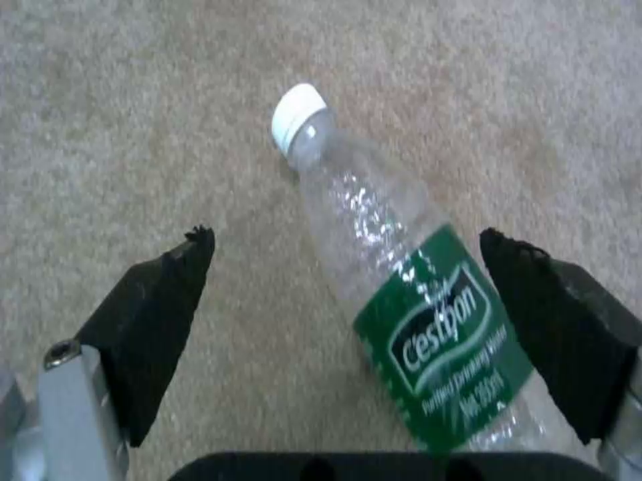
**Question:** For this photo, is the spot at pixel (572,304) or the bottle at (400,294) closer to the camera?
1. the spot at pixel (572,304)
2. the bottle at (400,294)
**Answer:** 1. the spot at pixel (572,304)

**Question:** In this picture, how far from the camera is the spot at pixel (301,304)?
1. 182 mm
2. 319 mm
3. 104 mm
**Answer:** 1. 182 mm

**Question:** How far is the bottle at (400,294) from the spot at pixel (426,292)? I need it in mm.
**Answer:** 10 mm

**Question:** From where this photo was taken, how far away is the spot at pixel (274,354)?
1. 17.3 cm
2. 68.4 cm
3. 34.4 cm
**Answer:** 1. 17.3 cm

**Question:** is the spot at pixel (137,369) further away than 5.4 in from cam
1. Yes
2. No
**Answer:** 2. No

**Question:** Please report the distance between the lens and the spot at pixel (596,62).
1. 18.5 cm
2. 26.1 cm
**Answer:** 2. 26.1 cm

